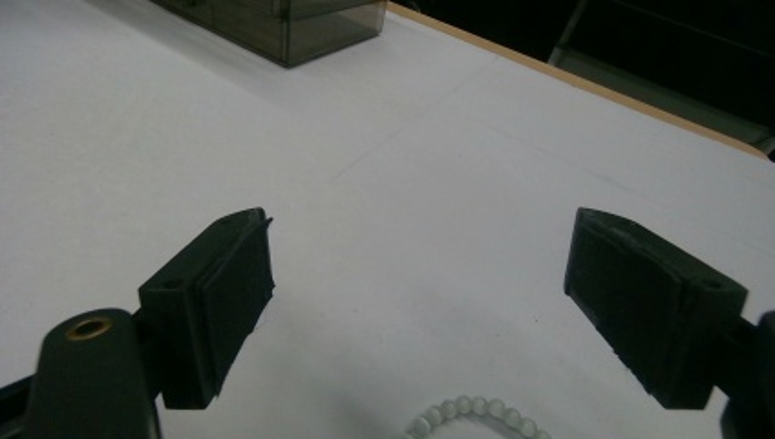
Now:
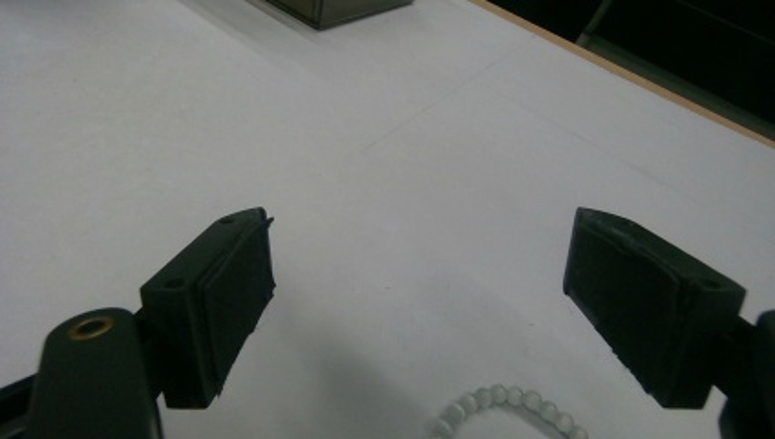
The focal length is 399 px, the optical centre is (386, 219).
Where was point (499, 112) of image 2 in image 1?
[464, 133]
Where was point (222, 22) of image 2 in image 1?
[194, 67]
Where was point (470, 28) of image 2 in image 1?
[436, 54]
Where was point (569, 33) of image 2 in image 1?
[543, 48]
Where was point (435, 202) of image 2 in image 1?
[402, 224]
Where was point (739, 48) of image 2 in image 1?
[705, 52]
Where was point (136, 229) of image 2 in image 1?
[110, 271]
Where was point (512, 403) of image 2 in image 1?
[477, 412]
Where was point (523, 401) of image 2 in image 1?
[488, 410]
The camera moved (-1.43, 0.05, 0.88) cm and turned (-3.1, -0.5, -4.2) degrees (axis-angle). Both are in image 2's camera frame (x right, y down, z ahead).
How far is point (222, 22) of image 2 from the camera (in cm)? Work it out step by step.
Match in image 1: (194, 67)
Lens distortion: small
With the camera's turn undone = (194, 67) rotated by (3.1, 0.5, 4.2) degrees = (206, 28)
Shift in x = 206 − 222 = -16 px
Pixels from centre = 206 − 386 = -180 px
Depth = (focal length × move right − pixels from centre × move ahead) ÷ shift = (399 × (-1.43) − (-180) × 0.88) ÷ (-16) = (-570.57 − (-158.4)) ÷ (-16) = -412.17 ÷ (-16) = 25.8 cm
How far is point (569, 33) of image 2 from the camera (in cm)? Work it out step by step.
Match in image 1: (543, 48)
Lens distortion: small
With the camera's turn undone = (543, 48) rotated by (3.1, 0.5, 4.2) degrees = (564, 34)
Shift in x = 564 − 569 = -5 px, too small to triangulate
Depth by eye ≈ 146.9 cm
